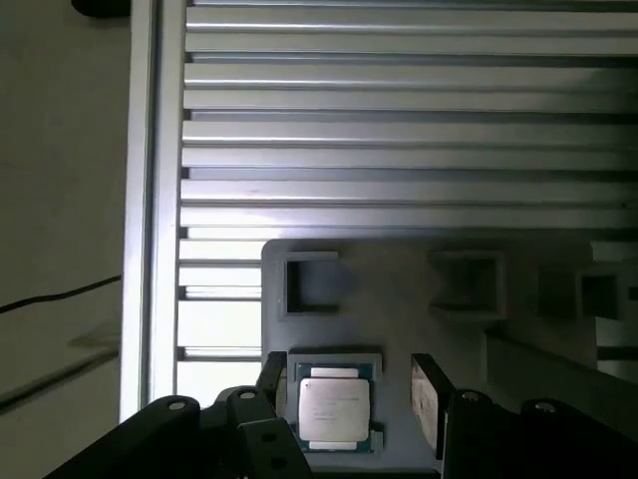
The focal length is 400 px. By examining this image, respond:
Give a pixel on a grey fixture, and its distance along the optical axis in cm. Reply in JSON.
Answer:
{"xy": [399, 289], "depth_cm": 25.4}

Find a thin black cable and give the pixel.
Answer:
[60, 296]

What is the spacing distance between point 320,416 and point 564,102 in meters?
0.263

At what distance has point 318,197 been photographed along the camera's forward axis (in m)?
0.263

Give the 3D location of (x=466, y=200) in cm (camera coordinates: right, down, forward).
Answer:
(9.8, -3.0, 26.4)

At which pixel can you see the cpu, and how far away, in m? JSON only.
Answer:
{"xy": [335, 407], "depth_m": 0.235}

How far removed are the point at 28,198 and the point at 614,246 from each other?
1.321 meters

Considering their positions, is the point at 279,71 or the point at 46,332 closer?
the point at 279,71

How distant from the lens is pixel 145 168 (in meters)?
0.262

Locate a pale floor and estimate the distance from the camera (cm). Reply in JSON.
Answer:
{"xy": [60, 151], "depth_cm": 110.4}

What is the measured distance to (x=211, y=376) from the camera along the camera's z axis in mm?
257

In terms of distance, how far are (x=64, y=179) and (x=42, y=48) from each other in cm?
38.6

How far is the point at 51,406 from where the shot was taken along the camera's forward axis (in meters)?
1.083

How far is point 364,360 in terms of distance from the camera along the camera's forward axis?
241mm

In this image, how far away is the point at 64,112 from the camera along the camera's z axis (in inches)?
43.70

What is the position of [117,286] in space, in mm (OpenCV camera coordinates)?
(-564, 119, 1090)

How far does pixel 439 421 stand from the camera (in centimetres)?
11.6

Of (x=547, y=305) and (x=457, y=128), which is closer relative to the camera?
(x=547, y=305)

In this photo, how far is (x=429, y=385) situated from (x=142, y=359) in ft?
0.657

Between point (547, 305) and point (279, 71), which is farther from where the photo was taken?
point (279, 71)

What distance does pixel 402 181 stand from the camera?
10.41 inches
